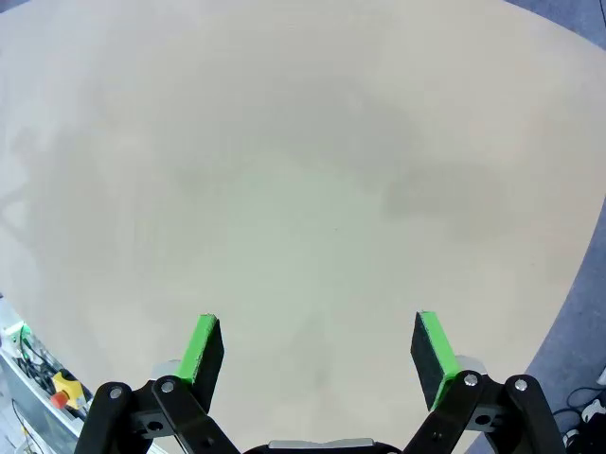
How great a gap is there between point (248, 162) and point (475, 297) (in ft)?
0.686

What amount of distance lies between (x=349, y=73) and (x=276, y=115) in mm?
67

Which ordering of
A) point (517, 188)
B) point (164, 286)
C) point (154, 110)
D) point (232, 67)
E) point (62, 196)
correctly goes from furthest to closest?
1. point (62, 196)
2. point (164, 286)
3. point (154, 110)
4. point (232, 67)
5. point (517, 188)

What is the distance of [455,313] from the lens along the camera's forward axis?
9.44 inches

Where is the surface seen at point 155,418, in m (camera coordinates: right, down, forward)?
(-0.044, 0.055, 0.084)

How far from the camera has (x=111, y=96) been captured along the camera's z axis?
317 mm

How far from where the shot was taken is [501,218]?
8.59 inches

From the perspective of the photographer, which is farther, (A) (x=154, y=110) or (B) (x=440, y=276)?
(A) (x=154, y=110)

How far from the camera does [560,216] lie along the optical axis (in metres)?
0.202

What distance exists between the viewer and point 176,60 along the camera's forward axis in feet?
0.928

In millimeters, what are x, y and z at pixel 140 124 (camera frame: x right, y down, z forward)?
(-165, -110, 307)

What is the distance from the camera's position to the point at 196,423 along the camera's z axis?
0.074 meters

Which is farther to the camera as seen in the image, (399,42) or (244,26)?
(244,26)

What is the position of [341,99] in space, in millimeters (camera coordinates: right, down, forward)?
(28, -100, 242)

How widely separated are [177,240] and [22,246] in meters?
0.382

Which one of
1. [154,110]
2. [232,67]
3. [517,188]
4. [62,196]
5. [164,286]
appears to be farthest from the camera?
[62,196]

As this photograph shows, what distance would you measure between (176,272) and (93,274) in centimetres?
14.8

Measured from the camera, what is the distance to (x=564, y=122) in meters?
0.189

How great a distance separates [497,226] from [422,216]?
0.187 feet

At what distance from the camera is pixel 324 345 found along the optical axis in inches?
11.01

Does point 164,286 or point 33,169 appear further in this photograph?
point 33,169

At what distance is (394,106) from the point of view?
9.08 inches

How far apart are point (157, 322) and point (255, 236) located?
161 mm
